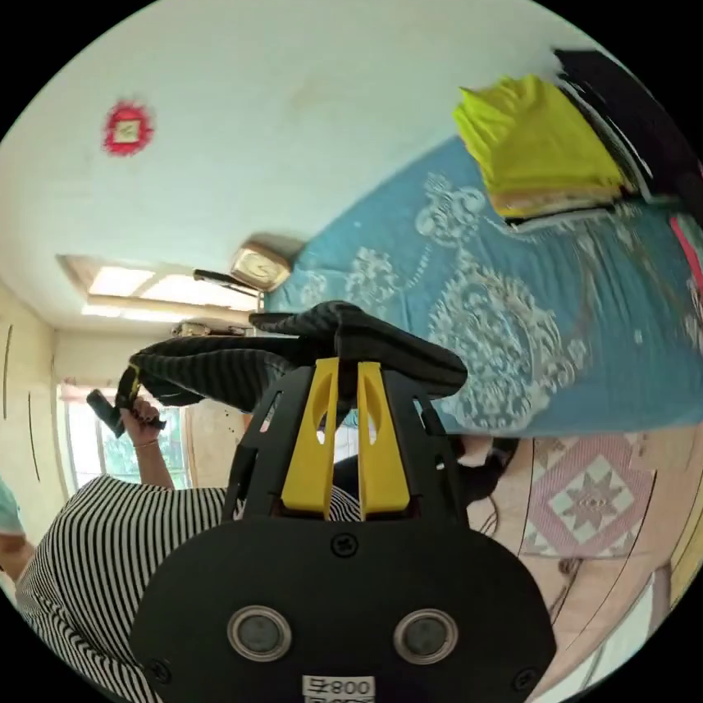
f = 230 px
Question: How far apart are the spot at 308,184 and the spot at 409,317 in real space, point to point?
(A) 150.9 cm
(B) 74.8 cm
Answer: (B) 74.8 cm

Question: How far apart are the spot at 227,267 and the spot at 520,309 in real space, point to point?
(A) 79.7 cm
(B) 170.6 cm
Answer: (B) 170.6 cm

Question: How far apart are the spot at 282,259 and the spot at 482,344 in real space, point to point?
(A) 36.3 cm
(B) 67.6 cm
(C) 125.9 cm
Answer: (C) 125.9 cm

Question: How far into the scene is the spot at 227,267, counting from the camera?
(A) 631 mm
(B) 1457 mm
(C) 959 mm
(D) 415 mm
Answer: (B) 1457 mm

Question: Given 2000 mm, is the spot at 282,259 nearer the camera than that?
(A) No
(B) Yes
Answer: (B) Yes

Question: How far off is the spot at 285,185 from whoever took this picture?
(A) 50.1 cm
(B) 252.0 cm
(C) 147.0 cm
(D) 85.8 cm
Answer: (D) 85.8 cm

